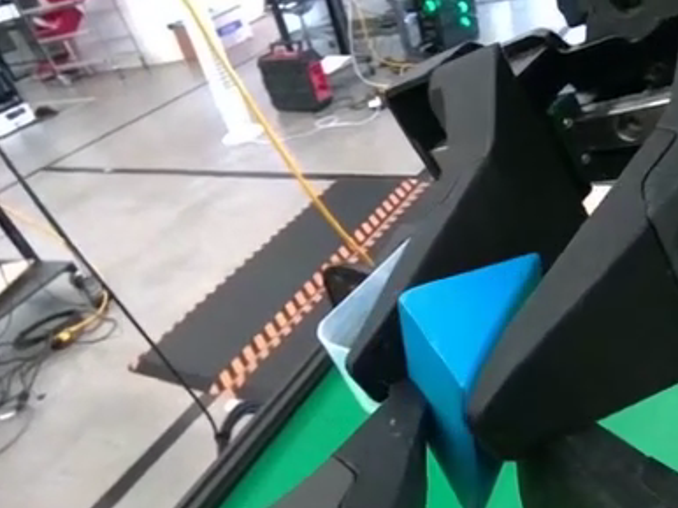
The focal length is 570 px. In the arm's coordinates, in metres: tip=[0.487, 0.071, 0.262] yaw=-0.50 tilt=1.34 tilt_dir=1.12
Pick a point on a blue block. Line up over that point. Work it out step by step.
Blue block: pixel (462, 357)
Going straight down, the gripper lands at: (468, 418)
Offset right in the picture ≈ 0.003 m
Offset up in the picture ≈ -0.011 m (as if seen from straight overhead; perspective puts the point's pixel above the landing spot)
Picture right, in the arm's axes = (cos(yaw), sin(yaw)) = (cos(-0.50), sin(-0.50)) = (0.878, -0.479)
Picture up, in the arm's axes = (-sin(yaw), cos(yaw)) = (0.479, 0.878)
Move = offset right × picture right + offset up × picture up = 0.003 × (0.878, -0.479) + (-0.011) × (0.479, 0.878) = (-0.003, -0.011) m
New position = tip + move = (0.487, 0.071) + (-0.003, -0.011) = (0.484, 0.060) m
Distance to move = √((-0.003)² + (-0.011)²) = 0.011 m
Lined up before the move (within 0.02 m)? 0.011 < 0.02, so yes
